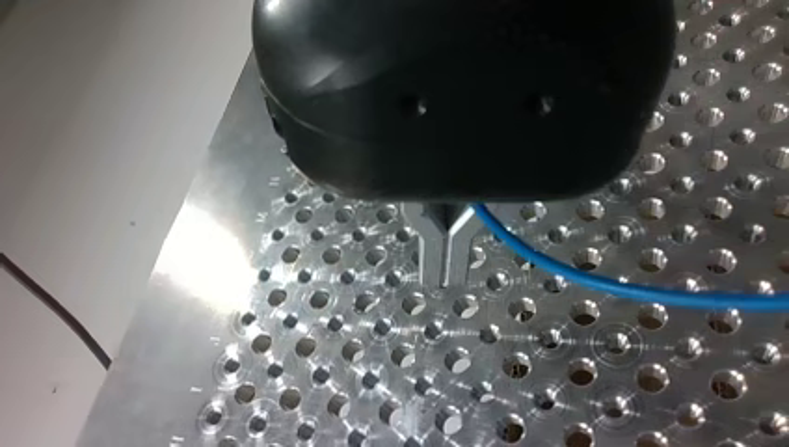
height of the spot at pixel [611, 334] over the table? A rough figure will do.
0 millimetres
